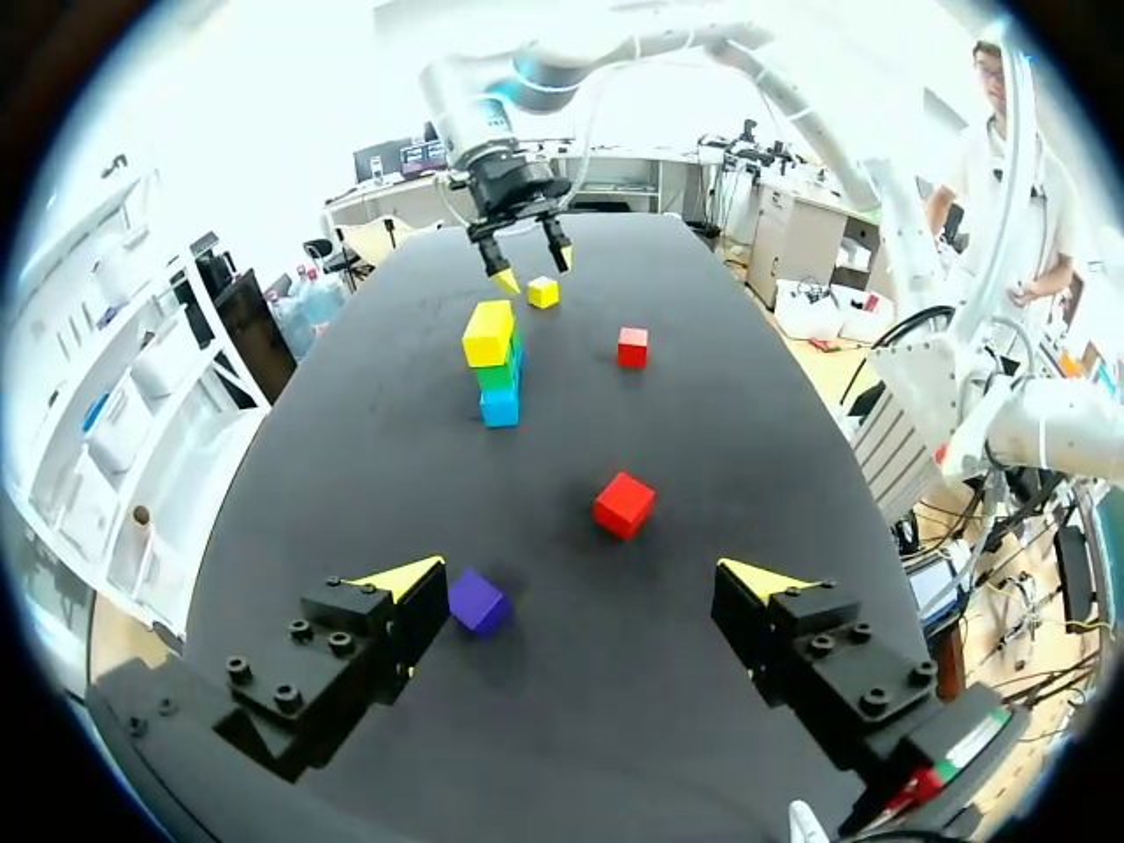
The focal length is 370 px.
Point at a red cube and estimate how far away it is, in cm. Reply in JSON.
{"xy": [622, 508], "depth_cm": 24.6}
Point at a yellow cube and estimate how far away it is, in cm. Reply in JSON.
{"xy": [485, 341], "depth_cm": 28.5}
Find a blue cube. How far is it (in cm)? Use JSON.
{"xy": [497, 403], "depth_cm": 31.8}
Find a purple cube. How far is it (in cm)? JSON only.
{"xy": [478, 605], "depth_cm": 20.2}
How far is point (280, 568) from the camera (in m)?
0.23
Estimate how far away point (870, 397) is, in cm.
104.5
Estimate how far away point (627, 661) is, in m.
0.20
